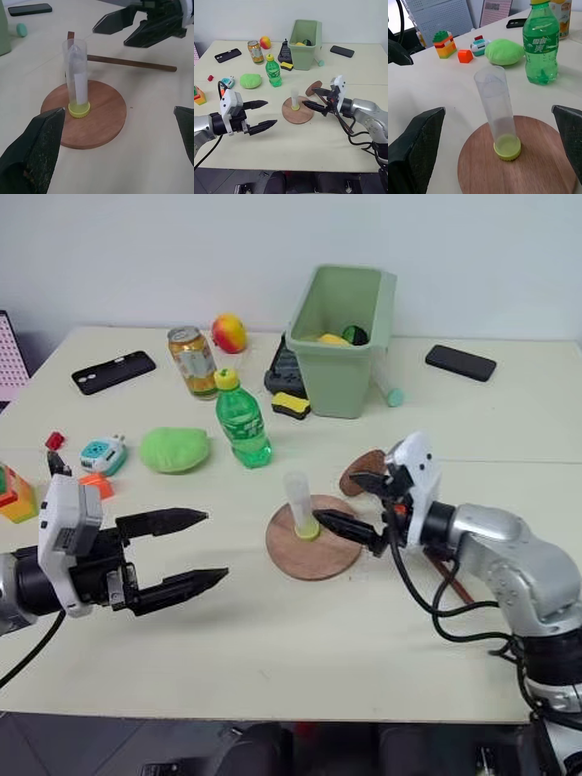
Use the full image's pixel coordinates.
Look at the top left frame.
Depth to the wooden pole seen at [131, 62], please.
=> 345 mm
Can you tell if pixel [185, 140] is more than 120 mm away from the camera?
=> no
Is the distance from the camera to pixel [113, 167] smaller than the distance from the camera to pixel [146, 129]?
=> yes
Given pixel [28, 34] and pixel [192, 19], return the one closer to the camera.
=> pixel [192, 19]
